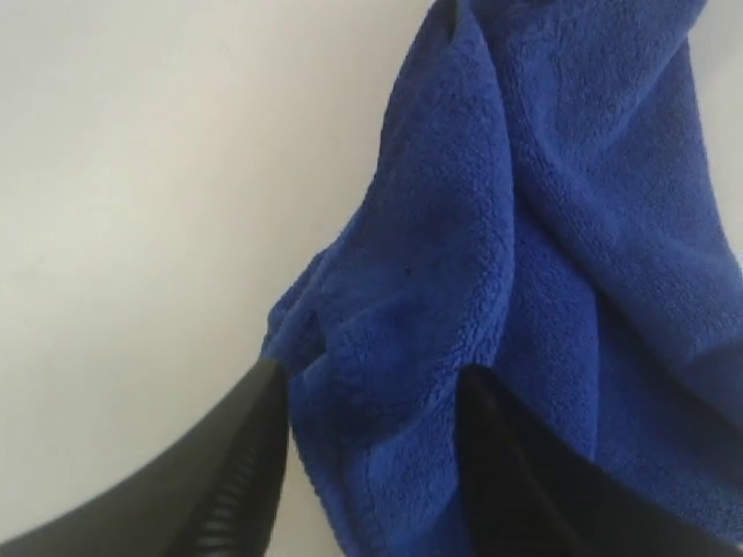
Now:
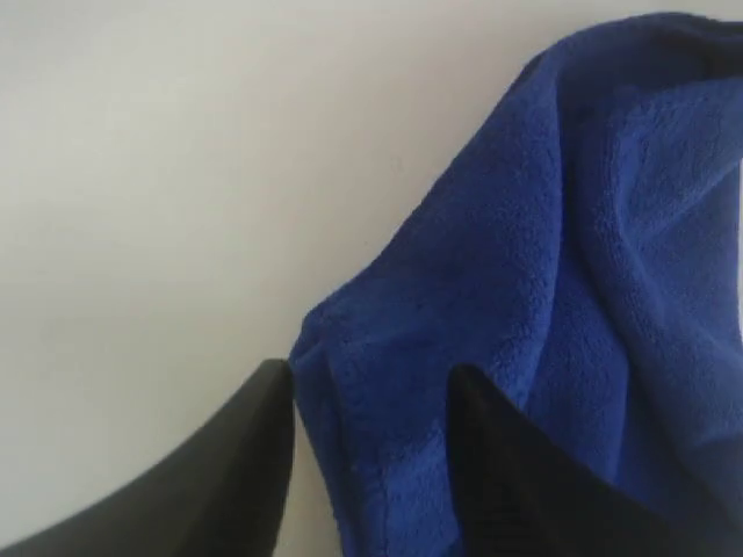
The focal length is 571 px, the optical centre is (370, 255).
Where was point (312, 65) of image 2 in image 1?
[235, 66]
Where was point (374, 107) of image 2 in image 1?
[302, 92]
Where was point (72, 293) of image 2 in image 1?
[58, 330]
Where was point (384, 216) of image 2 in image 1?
[333, 196]
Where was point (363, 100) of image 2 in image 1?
[291, 88]
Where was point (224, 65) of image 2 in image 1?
[153, 87]
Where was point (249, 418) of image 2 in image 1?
on the gripper
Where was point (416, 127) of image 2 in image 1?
[347, 102]
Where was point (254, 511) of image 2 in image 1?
on the gripper
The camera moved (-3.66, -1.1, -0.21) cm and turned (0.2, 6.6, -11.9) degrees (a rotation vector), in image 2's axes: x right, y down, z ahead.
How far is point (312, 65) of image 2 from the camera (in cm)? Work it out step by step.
In image 1: (235, 66)
Lens distortion: small
Without the rotation = (235, 66) rotated by (-0.2, -6.6, 11.9) degrees = (208, 31)
Shift in x = 208 - 312 = -104 px
Pixels from centre = 208 - 370 = -162 px
Depth = (focal length * move right - pixels from centre * move ahead) / shift = (571 * (-3.66) - (-162) * (-0.21)) / (-104) = (-2089.86 - 34.02) / (-104) = -2123.88 / (-104) = 20.4 cm
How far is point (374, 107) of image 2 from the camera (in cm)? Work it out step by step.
In image 1: (302, 92)
Lens distortion: small
Without the rotation = (302, 92) rotated by (-0.2, -6.6, 11.9) degrees = (270, 74)
Shift in x = 270 - 374 = -104 px
Pixels from centre = 270 - 370 = -100 px
Depth = (focal length * move right - pixels from centre * move ahead) / shift = (571 * (-3.66) - (-100) * (-0.21)) / (-104) = (-2089.86 - 21) / (-104) = -2110.86 / (-104) = 20.3 cm
